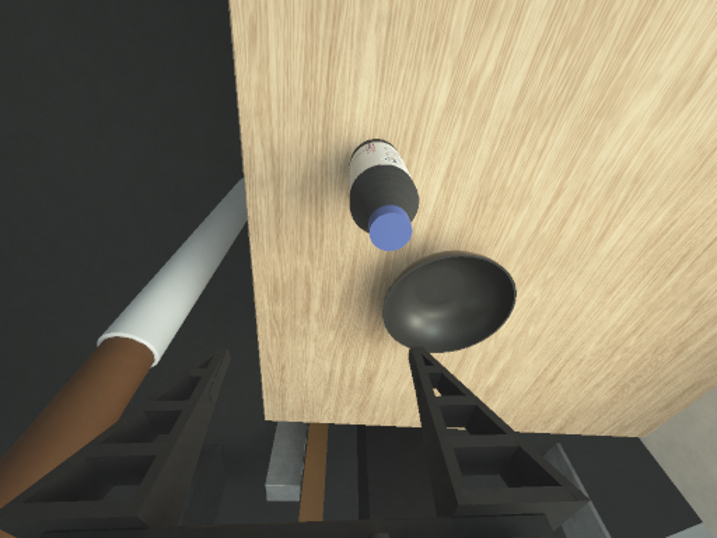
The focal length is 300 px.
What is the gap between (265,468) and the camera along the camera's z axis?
7.814 feet

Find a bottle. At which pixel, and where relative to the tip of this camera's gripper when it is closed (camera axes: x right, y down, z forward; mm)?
(383, 194), offset (33, -88, 100)

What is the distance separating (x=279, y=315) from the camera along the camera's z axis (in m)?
0.464

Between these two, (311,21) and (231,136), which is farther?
(231,136)

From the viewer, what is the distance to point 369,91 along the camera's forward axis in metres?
0.292

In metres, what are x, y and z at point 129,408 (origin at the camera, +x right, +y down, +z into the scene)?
(-1.413, 0.860, 1.839)

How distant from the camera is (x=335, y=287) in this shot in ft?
1.424

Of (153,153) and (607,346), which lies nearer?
(607,346)

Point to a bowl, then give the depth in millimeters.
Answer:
[448, 301], 450 millimeters

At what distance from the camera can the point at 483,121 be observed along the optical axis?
31.0 centimetres

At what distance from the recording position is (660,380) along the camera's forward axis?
1.936 feet

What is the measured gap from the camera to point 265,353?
51.5 cm

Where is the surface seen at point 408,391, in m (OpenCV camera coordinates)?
(0.099, 0.243, 0.591)

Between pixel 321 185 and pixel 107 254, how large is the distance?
128.9 cm

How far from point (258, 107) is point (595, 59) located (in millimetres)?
326

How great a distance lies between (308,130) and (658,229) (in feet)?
1.512

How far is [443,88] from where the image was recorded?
0.959ft

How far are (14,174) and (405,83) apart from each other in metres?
1.412

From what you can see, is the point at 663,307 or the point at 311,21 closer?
the point at 311,21
